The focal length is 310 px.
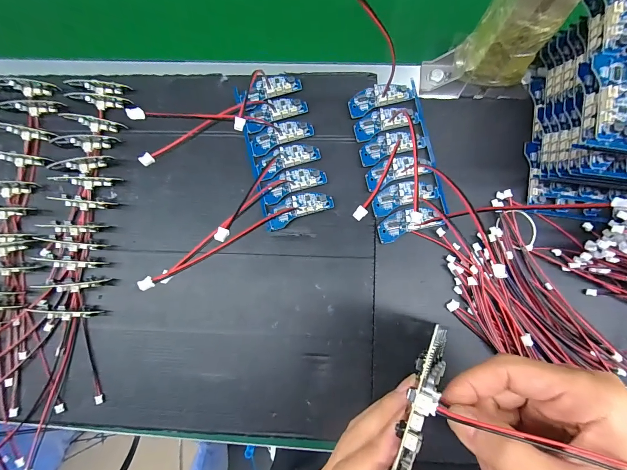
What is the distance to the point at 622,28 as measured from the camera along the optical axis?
0.708ft

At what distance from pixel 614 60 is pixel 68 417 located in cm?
54.1

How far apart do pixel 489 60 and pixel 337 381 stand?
31.6 centimetres

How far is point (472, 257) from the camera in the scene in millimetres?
280

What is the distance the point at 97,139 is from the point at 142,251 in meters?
0.125

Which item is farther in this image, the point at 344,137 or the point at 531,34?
the point at 344,137

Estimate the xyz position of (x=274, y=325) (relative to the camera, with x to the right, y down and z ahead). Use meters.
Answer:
(-0.036, 0.087, 0.292)

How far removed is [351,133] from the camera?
313 mm

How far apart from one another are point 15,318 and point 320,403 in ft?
1.018

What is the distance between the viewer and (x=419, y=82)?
1.060 feet

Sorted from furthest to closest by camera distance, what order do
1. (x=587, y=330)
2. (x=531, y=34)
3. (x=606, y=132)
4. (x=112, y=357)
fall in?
(x=112, y=357)
(x=587, y=330)
(x=531, y=34)
(x=606, y=132)

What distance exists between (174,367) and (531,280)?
1.137 feet

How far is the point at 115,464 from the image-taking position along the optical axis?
37.56 inches

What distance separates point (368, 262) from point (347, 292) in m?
0.036

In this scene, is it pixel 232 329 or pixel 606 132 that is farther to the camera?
pixel 232 329

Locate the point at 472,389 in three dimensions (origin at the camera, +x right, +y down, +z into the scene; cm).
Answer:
(8.6, 8.3, 15.9)

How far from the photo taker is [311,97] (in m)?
0.324

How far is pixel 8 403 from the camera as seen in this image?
0.976ft

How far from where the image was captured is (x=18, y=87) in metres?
0.341

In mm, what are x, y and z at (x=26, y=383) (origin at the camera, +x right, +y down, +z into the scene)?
(-277, 145, 302)

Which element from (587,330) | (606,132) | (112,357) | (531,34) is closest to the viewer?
(606,132)

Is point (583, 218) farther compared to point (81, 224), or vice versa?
point (81, 224)

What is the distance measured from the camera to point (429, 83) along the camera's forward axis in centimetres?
31.7
